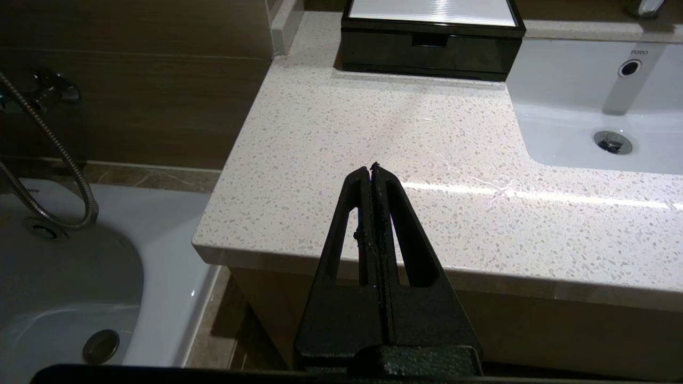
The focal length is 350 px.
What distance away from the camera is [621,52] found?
1.793 ft

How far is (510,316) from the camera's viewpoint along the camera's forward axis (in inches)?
13.84

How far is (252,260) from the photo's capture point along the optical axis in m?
0.326

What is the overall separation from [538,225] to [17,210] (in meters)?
0.886

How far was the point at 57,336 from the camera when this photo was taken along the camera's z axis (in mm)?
875

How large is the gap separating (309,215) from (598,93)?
573mm

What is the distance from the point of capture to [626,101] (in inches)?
23.44

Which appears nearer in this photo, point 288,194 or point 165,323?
point 288,194

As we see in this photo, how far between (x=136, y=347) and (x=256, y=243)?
1.034 feet

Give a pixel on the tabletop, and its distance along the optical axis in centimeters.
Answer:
(373, 133), 40.8 centimeters

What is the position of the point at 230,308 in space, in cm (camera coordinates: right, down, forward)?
(-17.2, 17.3, 54.2)

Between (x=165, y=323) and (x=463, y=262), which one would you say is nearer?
(x=463, y=262)

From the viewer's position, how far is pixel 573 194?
13.14 inches

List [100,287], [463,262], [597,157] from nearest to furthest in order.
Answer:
[463,262] < [597,157] < [100,287]

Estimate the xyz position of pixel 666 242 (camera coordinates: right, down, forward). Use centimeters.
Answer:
(28.4, 4.0, 29.9)

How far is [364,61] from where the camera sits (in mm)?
476

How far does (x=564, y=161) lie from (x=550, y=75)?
16.0 cm

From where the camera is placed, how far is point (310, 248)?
0.316 m
